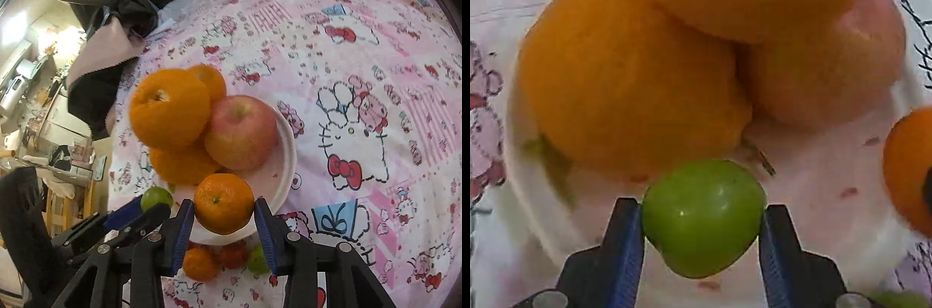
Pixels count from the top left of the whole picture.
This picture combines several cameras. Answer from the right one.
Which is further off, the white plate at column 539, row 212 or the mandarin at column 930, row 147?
The white plate
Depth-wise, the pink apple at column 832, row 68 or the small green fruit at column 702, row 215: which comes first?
The small green fruit
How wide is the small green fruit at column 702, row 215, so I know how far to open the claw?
1.3 in
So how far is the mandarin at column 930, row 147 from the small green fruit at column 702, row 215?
2.8 in
